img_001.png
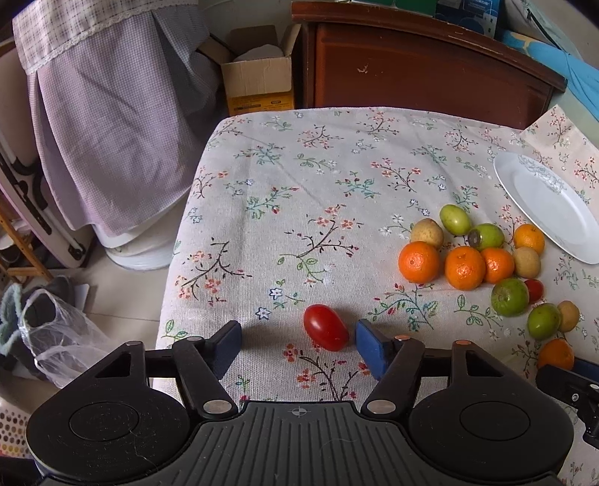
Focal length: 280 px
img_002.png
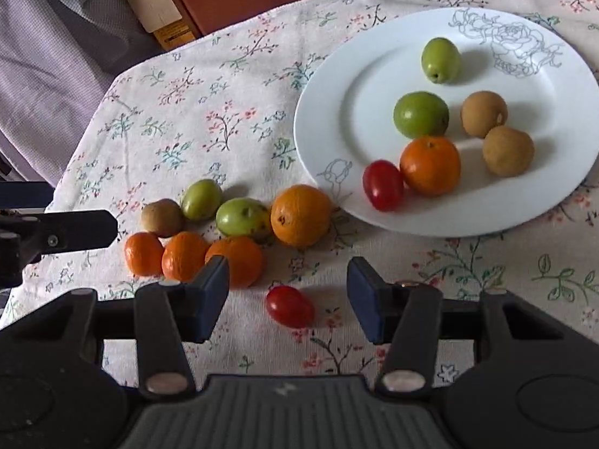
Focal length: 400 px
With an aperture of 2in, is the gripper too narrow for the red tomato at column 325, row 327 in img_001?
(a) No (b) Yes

a

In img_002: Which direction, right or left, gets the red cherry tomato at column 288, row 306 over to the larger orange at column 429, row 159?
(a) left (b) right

b

